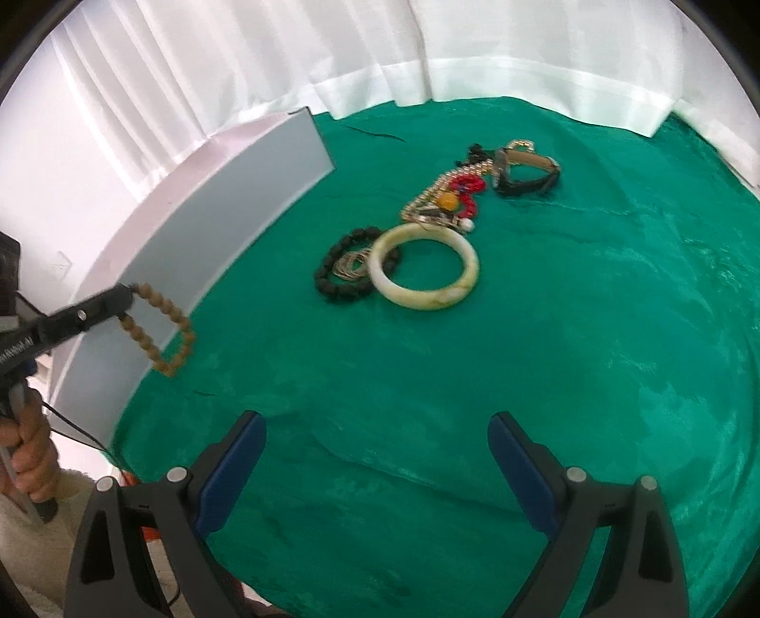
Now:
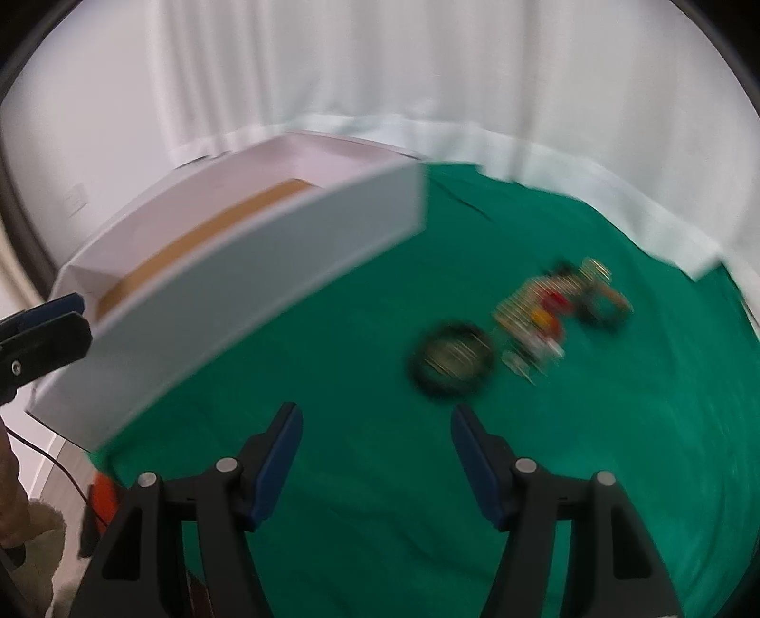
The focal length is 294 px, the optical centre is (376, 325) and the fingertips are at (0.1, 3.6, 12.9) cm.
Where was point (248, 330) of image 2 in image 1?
[199, 300]
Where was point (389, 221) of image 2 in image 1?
[296, 172]
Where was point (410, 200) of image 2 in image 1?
[313, 148]
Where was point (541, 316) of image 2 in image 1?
[452, 201]
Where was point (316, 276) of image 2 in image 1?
[243, 238]
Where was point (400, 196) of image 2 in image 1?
[297, 147]
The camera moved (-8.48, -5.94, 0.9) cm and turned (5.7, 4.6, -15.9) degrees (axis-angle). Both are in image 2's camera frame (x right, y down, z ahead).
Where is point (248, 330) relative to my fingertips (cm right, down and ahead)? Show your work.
Same point in image 1: (199, 300)
Lens distortion: too large to triangulate
Depth ≈ 26.2 cm
Right of the camera ≈ -12.2 cm
Down from the camera ≈ 0.4 cm
From the fingertips = (right, down, depth) - fingertips = (-12.2, 0.4, 26.2) - (0.1, 3.6, 12.9) = (-12.3, -3.2, 13.3) cm
If I closed now, would that point be between the fingertips? no
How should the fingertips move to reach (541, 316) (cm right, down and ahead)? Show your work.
Same point in image 1: (452, 201)
Lens distortion: too large to triangulate
Depth ≈ 24.2 cm
Right of the camera ≈ 15.4 cm
Down from the camera ≈ -0.9 cm
From the fingertips = (right, down, depth) - fingertips = (15.4, -0.9, 24.2) - (0.1, 3.6, 12.9) = (15.3, -4.5, 11.3) cm
If I closed now, would that point be between the fingertips? no
